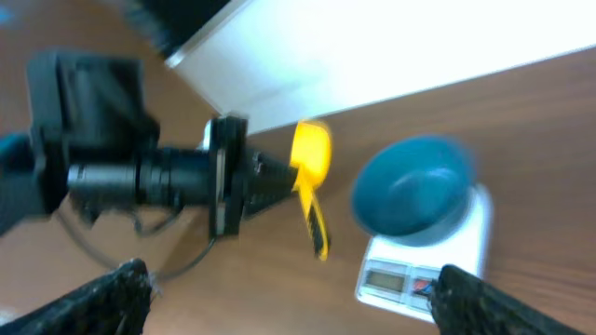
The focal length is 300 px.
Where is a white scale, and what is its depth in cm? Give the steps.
Pixel: (400, 269)
Edge pixels: (360, 301), (488, 236)
Size in pixels = sqrt((488 - 360)^2 + (301 - 236)^2) = 144 px
Real size: about 19.5 cm
Distance from the camera = focal length * real size / size in pixels = 300 * 19.5 / 144 = 40.6 cm
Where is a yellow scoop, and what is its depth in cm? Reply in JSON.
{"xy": [311, 145], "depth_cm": 25.7}
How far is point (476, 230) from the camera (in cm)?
38.6
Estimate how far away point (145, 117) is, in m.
0.24
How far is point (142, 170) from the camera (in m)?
0.24
